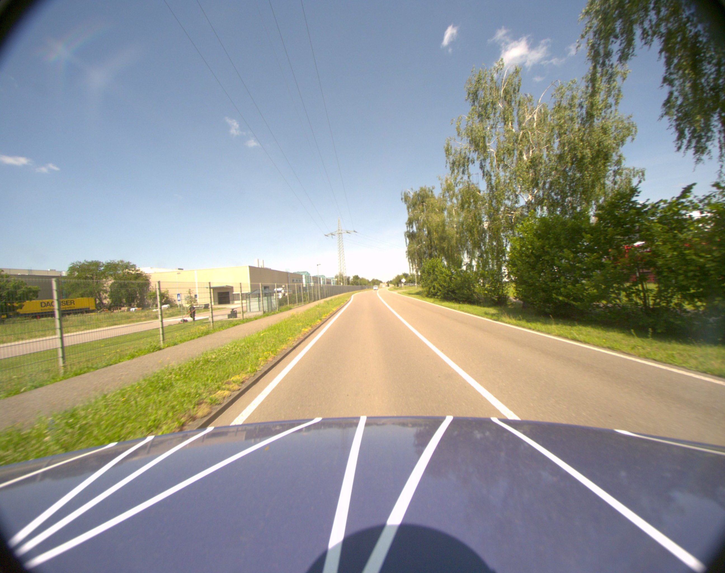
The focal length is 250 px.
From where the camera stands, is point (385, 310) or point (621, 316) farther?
point (385, 310)

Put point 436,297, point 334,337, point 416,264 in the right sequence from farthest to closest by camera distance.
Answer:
point 416,264 → point 436,297 → point 334,337

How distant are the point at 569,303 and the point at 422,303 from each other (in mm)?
13022

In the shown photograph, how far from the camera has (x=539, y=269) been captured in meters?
9.76

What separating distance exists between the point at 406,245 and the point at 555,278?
1075 inches

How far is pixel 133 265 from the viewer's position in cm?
6798

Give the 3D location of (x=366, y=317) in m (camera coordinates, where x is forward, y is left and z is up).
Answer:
(13.17, -0.12, -1.48)

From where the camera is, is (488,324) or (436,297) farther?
(436,297)

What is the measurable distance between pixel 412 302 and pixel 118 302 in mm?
19926

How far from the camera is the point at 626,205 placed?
714cm

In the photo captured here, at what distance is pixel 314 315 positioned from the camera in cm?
1399

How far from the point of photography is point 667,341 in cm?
648

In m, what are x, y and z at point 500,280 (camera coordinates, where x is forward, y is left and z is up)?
(14.50, -7.78, 0.52)

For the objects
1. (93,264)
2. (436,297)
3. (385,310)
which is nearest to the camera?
(385,310)

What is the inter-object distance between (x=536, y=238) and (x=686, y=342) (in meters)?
5.40

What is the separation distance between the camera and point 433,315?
1330cm

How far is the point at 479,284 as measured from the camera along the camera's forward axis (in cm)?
1836

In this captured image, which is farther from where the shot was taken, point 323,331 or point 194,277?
point 194,277

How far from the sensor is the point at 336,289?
5233 centimetres

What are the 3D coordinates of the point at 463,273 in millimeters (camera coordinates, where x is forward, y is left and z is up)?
(19629, -7660, 1222)

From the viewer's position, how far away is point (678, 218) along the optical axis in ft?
19.0

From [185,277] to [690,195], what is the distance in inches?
3455

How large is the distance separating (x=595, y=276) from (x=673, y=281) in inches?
96.4
